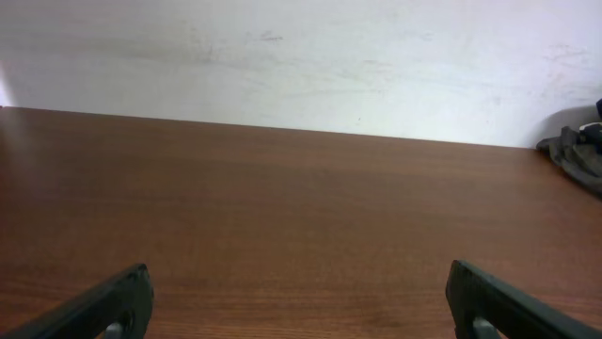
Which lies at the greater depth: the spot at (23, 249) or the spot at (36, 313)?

spot at (23, 249)

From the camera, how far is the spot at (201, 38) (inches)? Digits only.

21.3

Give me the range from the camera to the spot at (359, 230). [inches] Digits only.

14.9

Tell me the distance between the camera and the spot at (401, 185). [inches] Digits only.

19.0

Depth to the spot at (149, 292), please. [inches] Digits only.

3.7

